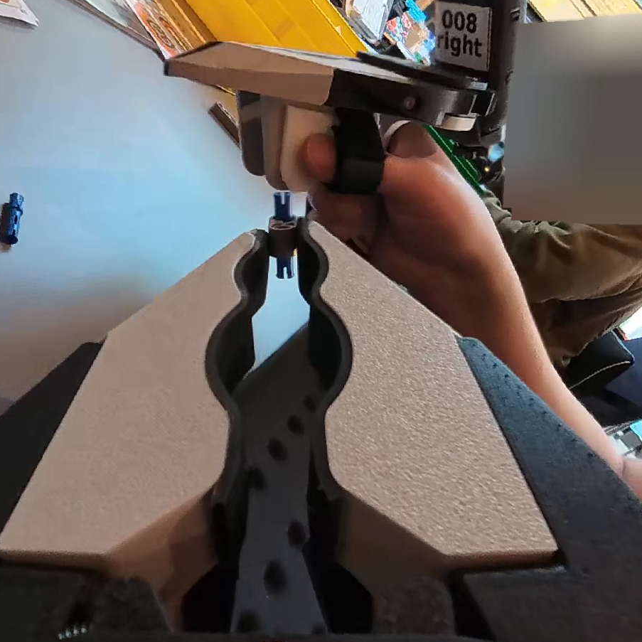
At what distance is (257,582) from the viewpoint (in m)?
0.175

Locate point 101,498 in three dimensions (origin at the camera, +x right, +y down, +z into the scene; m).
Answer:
(-0.027, 0.021, 0.071)

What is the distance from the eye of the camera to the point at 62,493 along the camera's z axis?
0.233 ft

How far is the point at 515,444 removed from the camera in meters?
0.080

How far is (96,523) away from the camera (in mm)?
68

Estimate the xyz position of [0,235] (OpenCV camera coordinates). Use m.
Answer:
(-0.117, -0.032, 0.199)

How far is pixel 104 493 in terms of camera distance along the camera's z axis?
0.233ft

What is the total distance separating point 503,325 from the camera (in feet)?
0.989

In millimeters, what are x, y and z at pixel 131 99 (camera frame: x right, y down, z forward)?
(-121, -143, 348)

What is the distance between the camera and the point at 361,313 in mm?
102

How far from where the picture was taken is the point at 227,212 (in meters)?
0.362

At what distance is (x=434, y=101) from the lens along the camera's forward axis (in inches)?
9.55
